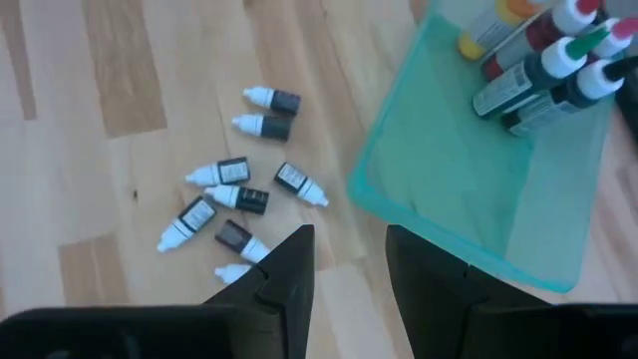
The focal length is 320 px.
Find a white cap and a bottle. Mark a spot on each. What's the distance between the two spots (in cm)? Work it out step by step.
White cap: at (226, 272), depth: about 23.8 cm
Bottle: at (536, 74), depth: about 26.2 cm
Offset across the image: about 29.1 cm
Depth offset = 26.2 - 23.8 = 2.4 cm
Distance = sqrt(offset across the image^2 + depth offset^2) = sqrt(29.1^2 + 2.4^2) = 29.2 cm
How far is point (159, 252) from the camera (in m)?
0.243
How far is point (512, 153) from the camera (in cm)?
33.2
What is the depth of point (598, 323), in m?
0.035
